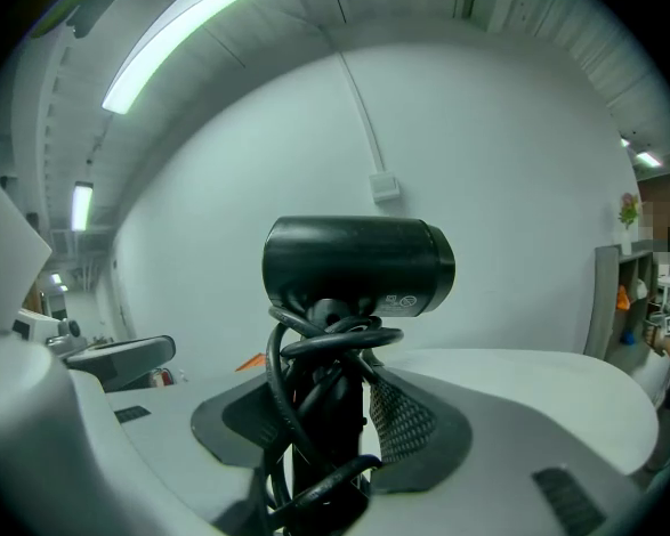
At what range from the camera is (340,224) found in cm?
11.5

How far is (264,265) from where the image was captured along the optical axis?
0.105m

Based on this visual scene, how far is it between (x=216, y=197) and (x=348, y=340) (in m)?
0.991

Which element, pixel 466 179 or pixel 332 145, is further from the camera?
pixel 332 145

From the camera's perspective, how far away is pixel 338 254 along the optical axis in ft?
0.352

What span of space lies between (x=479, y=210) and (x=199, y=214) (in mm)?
1284

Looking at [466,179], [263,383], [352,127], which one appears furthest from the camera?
[352,127]

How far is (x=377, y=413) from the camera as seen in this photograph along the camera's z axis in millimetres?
84

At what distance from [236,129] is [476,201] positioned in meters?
1.130

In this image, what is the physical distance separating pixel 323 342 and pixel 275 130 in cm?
90.2

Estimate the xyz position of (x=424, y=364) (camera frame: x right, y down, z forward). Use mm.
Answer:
(277, 295, 453)

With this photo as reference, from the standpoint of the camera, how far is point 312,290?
0.103 m

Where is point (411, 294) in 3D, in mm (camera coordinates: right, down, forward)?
(51, 17, 108)

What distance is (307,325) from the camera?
3.65 inches

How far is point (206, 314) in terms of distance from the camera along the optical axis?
83.0 cm

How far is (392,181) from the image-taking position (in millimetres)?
502

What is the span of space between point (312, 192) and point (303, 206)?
66 mm

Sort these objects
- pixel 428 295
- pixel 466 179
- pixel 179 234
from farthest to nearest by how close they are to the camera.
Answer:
1. pixel 179 234
2. pixel 466 179
3. pixel 428 295

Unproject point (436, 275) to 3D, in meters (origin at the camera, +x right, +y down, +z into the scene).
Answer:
(0.067, 0.004, 0.104)

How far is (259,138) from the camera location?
664 mm

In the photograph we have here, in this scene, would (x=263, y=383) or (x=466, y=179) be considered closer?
(x=263, y=383)

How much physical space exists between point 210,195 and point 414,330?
3.729ft

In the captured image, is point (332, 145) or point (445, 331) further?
point (332, 145)
